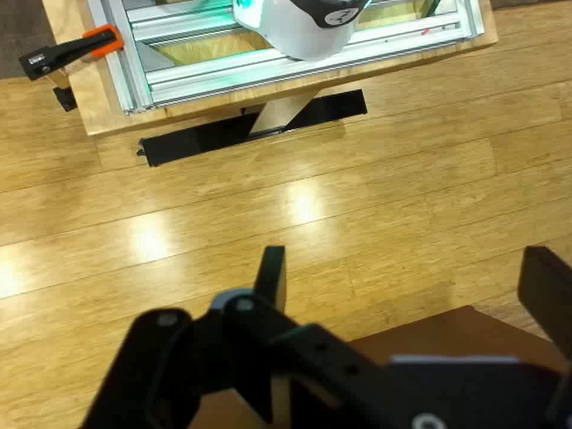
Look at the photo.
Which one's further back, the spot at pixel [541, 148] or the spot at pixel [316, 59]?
Looks like the spot at pixel [541, 148].

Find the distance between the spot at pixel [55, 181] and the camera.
Estimated at 1.31 meters.

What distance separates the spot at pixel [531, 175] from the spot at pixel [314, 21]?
Straight line: 1.39 meters.

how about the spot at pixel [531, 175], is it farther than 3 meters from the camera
no

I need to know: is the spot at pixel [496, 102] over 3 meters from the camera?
no

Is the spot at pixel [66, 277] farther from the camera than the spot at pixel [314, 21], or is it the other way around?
The spot at pixel [66, 277] lies farther out.

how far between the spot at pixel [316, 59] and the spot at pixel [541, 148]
The distance is about 1.33 meters.

